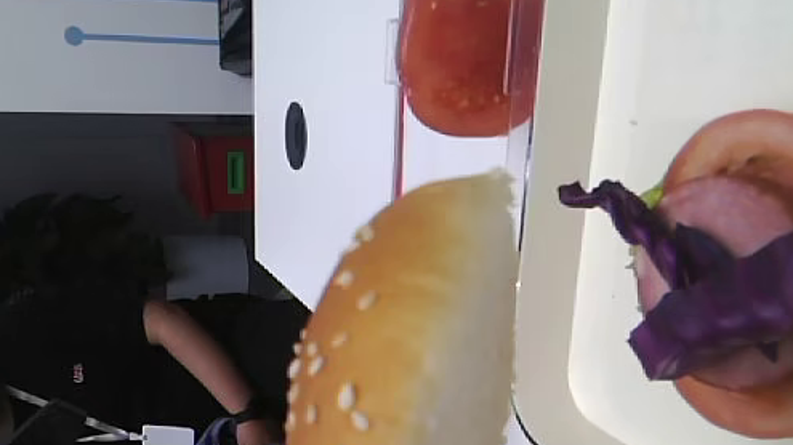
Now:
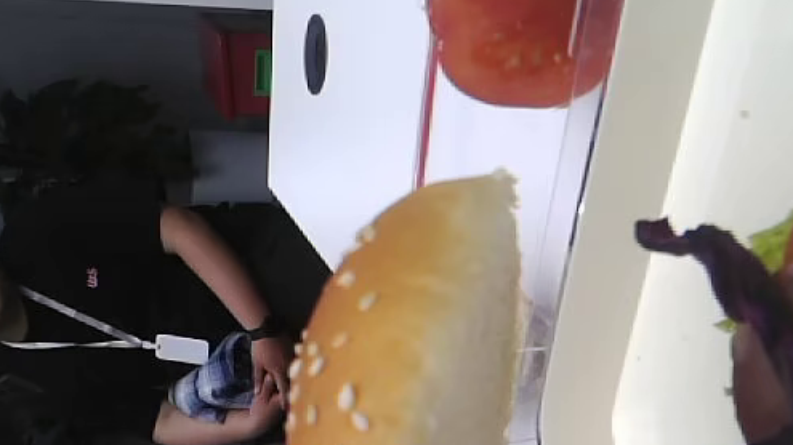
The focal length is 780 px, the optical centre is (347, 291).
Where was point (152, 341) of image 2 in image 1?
[139, 432]
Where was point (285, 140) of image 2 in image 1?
[270, 213]
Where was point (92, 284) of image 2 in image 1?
[78, 379]
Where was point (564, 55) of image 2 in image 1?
[501, 95]
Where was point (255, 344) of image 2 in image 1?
[240, 428]
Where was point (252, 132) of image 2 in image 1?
[222, 234]
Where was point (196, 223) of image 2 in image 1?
[178, 314]
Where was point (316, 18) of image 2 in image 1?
[294, 105]
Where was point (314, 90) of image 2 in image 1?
[296, 165]
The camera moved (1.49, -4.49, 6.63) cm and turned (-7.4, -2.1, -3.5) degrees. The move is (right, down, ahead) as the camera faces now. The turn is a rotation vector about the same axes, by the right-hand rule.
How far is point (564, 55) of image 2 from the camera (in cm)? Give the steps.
In image 1: (501, 95)
Lens distortion: small
Corrected for the turn = (501, 95) rotated by (7.4, 2.1, 3.5) degrees = (554, -7)
Parallax in y = -7 - 55 = -62 px
Pixels from centre = -7 - 291 = -298 px
Depth = (focal length * move down - pixels from centre * move ahead) / parallax = (780 * (-4.49) - (-298) * 6.63) / (-62) = (-3502.2 - (-1975.74)) / (-62) = -1526.46 / (-62) = 24.6 cm
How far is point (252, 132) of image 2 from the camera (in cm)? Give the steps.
In image 1: (222, 234)
Lens distortion: small
Corrected for the turn = (222, 234) rotated by (7.4, 2.1, 3.5) degrees = (256, 125)
Parallax in y = 125 - 132 = -7 px, too small to triangulate
Depth by eye: about 338.4 cm
